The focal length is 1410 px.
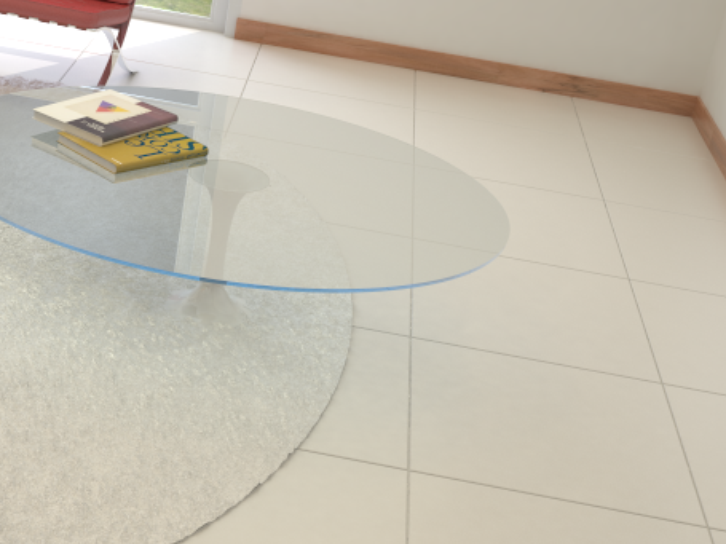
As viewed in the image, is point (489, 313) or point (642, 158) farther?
point (642, 158)

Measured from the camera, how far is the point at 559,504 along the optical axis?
3333 mm

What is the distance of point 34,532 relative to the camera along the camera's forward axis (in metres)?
2.83

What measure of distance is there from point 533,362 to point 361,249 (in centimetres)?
78

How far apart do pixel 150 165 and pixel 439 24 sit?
2930 mm

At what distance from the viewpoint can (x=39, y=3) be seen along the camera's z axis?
194 inches

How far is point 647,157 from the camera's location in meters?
5.84

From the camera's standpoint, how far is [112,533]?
2875 mm

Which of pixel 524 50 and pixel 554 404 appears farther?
pixel 524 50

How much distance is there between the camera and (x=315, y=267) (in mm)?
3301

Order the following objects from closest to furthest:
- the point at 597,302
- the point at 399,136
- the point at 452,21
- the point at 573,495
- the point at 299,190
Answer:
the point at 573,495
the point at 299,190
the point at 597,302
the point at 399,136
the point at 452,21

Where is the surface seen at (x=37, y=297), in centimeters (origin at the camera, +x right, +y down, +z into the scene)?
(-88, 7, 376)

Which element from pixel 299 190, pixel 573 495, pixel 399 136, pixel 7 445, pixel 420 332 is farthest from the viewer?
pixel 399 136

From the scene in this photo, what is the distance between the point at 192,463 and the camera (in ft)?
10.4

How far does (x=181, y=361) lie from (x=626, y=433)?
115 cm

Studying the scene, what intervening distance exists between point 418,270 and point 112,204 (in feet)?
2.49

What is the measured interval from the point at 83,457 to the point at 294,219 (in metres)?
0.83

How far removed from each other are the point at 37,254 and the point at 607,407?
1635 millimetres

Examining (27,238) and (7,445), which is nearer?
(7,445)

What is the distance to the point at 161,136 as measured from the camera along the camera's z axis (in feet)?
12.6

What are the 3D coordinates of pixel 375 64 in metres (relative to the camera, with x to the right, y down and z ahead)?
(0.05, -0.93, 6.40)

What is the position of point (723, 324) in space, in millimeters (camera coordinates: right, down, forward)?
(1087, 162, 4457)

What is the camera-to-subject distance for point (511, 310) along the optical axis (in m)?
4.27
